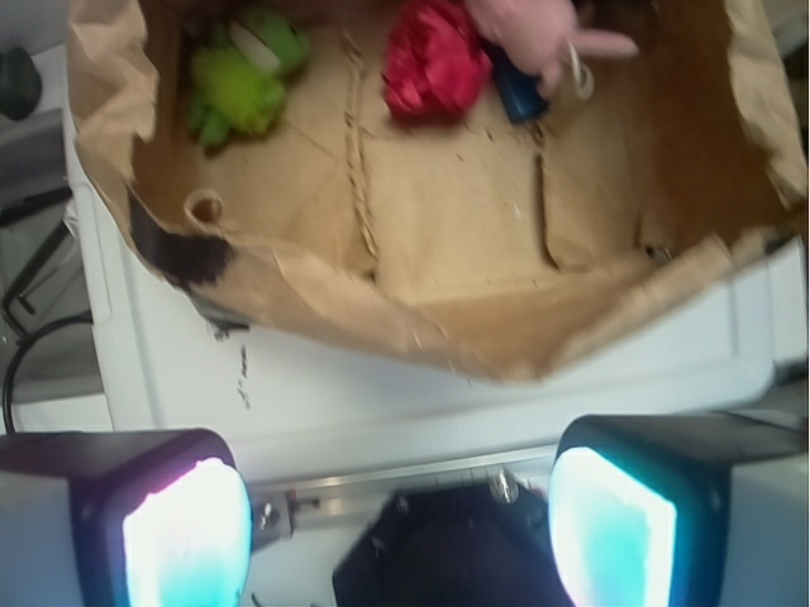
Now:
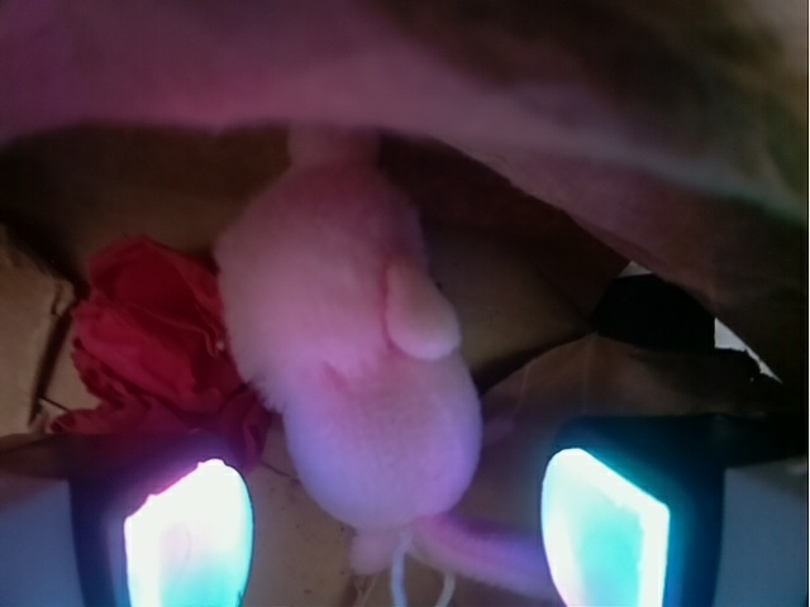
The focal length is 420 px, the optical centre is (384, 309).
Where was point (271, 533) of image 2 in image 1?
[493, 158]
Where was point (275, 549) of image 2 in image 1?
[497, 166]
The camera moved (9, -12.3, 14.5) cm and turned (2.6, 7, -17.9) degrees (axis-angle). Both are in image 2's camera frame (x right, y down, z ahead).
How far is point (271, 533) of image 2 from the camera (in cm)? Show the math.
Same point in image 1: (493, 158)
Lens distortion: small
With the camera's turn undone = (493, 158) rotated by (-2.6, -7, 17.9) degrees = (476, 214)
Shift in y = 214 - 533 = -319 px
Pixels from centre = 214 - 309 = -95 px
Depth = (focal length · move down - pixels from centre · move ahead) / shift = (420 · (-12.3) - (-95) · 14.5) / (-319) = (-5166 - (-1377.5)) / (-319) = -3788.5 / (-319) = 11.9 cm
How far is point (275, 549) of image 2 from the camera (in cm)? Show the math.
Same point in image 1: (497, 166)
Lens distortion: small
With the camera's turn undone = (497, 166) rotated by (-2.6, -7, 17.9) degrees = (477, 223)
Shift in y = 223 - 549 = -326 px
Pixels from centre = 223 - 309 = -86 px
Depth = (focal length · move down - pixels from centre · move ahead) / shift = (420 · (-12.3) - (-86) · 14.5) / (-326) = (-5166 - (-1247)) / (-326) = -3919 / (-326) = 12.0 cm
